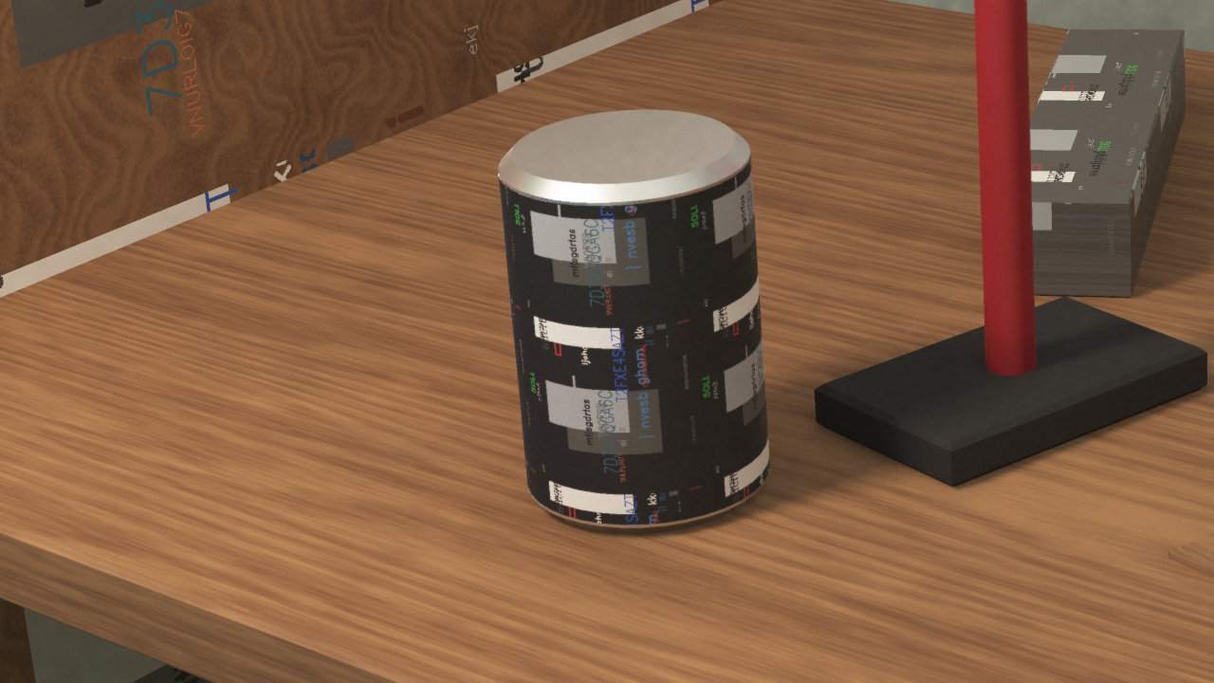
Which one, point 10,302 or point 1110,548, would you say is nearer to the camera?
point 1110,548

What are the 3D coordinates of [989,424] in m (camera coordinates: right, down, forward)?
(0.115, 0.025, 0.944)

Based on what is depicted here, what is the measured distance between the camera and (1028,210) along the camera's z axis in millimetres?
959

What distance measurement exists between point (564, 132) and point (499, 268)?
21.3 centimetres

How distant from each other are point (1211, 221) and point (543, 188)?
13.14 inches

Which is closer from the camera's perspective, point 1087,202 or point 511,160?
point 511,160

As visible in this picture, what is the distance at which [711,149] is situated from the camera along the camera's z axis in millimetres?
906

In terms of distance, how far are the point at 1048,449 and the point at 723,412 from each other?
0.110 m

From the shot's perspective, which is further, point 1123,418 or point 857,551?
point 1123,418

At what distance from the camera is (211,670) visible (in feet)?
3.003

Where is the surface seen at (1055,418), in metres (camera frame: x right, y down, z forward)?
(0.137, 0.024, 0.955)

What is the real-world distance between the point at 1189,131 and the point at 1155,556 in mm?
368

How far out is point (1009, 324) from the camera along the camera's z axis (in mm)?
971

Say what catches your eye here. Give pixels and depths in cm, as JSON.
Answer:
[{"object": "can", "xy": [636, 319], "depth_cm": 89.6}]

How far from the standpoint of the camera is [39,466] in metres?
1.006

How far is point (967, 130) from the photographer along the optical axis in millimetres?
1241

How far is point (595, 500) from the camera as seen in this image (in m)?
0.922

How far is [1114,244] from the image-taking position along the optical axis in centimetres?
106.0
